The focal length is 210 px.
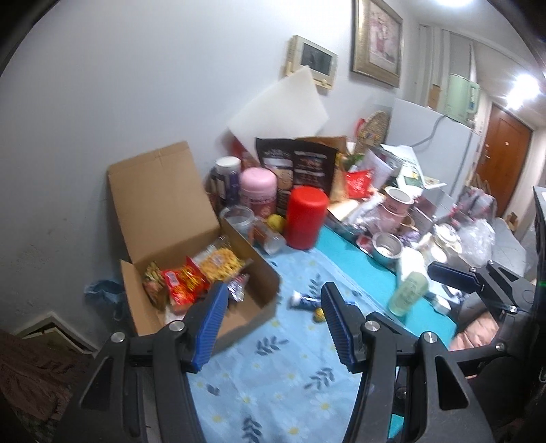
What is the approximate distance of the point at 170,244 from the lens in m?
0.43

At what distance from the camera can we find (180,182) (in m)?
0.46

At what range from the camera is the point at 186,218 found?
453 mm

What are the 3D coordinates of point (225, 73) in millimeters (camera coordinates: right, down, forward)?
(-122, -405, 420)

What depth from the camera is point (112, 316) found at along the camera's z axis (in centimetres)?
48.3

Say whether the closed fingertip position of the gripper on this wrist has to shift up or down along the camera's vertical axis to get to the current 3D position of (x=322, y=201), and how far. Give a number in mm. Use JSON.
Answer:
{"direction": "up", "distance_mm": 103}

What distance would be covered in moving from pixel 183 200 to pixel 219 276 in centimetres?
20.1

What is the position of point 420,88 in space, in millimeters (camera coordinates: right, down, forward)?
(1133, -1083, 1010)

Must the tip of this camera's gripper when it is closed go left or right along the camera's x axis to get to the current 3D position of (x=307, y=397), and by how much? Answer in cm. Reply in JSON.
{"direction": "right", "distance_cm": 6.3}

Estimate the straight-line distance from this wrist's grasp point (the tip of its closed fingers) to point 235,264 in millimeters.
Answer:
286

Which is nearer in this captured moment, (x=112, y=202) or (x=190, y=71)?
(x=190, y=71)

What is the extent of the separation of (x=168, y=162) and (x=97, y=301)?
1.673 ft

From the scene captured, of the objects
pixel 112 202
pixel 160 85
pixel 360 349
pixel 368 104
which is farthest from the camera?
pixel 368 104

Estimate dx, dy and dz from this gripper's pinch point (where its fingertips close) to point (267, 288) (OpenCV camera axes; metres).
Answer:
(-0.009, 0.078, 0.270)

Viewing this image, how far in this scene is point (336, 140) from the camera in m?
0.49

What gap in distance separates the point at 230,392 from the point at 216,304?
0.31m

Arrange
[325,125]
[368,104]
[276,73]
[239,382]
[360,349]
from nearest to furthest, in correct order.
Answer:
1. [360,349]
2. [239,382]
3. [276,73]
4. [325,125]
5. [368,104]

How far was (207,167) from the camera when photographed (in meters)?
0.56

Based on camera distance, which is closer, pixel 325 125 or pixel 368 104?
pixel 325 125

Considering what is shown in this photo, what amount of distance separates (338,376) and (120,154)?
67.2 centimetres

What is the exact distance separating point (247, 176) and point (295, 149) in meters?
0.15

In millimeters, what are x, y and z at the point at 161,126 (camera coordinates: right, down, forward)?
(-270, -253, 414)

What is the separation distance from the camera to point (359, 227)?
548 millimetres

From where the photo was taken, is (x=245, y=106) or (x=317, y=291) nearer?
(x=317, y=291)

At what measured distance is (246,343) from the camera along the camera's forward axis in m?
0.36

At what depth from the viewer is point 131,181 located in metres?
0.40

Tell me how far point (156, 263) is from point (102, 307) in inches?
15.46
